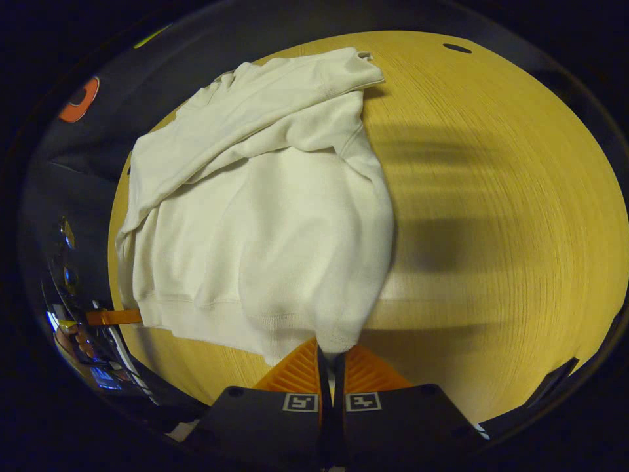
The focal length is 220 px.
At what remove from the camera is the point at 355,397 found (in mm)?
61

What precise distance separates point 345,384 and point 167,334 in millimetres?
295

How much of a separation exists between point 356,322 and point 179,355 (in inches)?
10.94

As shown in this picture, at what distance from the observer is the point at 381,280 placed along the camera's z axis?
0.135m

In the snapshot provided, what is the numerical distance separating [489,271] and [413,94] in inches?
8.01

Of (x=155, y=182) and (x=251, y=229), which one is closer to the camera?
(x=251, y=229)

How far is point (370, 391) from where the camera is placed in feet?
0.226

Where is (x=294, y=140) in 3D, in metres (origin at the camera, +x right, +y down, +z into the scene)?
(-0.019, -0.097, 0.173)

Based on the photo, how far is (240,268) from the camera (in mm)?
166

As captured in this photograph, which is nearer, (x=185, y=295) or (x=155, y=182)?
(x=185, y=295)

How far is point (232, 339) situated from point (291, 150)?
213 mm

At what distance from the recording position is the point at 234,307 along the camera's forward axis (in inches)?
6.83

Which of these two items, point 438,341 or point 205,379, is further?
point 205,379

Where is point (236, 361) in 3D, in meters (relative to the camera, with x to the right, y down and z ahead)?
(-0.085, 0.148, 0.175)

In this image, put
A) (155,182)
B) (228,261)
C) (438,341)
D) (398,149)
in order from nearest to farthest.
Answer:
(438,341) → (398,149) → (228,261) → (155,182)

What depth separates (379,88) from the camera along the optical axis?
0.170 m

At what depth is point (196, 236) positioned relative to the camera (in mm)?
209

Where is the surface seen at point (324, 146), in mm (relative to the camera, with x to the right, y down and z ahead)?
(7, -83, 159)

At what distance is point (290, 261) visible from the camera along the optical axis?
0.509ft

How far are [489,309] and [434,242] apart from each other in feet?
0.242

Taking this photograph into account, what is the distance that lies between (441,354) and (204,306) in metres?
0.217

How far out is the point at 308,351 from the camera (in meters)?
0.117

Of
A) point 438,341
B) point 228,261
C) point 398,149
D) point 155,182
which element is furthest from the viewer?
point 155,182
